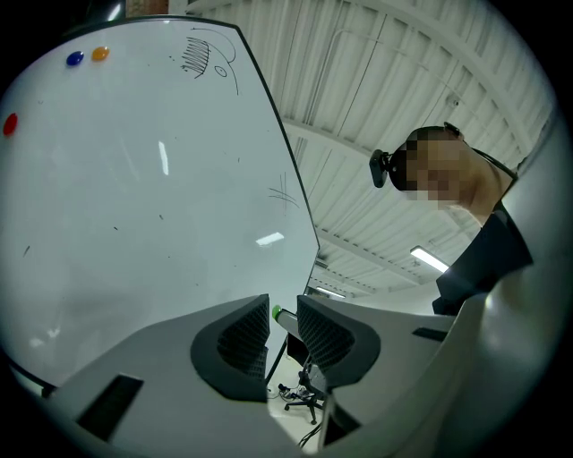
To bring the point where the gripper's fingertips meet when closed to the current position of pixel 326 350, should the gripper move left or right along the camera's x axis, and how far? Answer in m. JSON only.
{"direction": "right", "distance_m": 0.019}

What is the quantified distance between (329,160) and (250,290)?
1738 mm

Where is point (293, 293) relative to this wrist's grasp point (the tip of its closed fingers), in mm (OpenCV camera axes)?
(27, 277, 534)

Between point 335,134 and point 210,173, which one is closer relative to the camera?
point 210,173

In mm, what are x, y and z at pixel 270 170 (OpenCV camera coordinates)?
(-49, -185, 404)

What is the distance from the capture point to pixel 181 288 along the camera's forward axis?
0.20 m

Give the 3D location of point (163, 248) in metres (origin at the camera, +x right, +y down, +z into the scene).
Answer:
(-0.202, 0.032, 0.176)

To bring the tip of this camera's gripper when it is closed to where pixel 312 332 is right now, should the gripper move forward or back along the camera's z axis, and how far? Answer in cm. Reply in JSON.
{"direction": "back", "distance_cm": 2.3}

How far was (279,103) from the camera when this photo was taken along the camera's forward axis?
1.22 meters

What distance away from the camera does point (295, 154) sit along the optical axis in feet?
5.54

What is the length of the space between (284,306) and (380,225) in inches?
86.88

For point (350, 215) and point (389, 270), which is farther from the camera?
point (389, 270)

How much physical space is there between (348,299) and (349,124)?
5201mm

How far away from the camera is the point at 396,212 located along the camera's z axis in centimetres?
169.8

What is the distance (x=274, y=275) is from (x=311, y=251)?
0.38 meters

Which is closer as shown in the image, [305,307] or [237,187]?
[305,307]

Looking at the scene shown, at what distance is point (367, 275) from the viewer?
3334 mm

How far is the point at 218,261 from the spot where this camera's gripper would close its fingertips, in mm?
228

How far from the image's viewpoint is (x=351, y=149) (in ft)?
4.07

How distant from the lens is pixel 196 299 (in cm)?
22.8

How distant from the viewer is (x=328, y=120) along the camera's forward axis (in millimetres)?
1212

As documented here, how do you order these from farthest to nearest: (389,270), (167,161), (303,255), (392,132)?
(389,270)
(392,132)
(303,255)
(167,161)

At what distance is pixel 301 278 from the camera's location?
28.31 inches

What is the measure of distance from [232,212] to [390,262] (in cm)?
351.1

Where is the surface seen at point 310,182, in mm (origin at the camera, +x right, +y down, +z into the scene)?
(362, -711, 1964)

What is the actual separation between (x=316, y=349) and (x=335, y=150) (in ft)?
5.94

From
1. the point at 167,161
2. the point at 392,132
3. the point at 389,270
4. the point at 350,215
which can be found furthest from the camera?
the point at 389,270
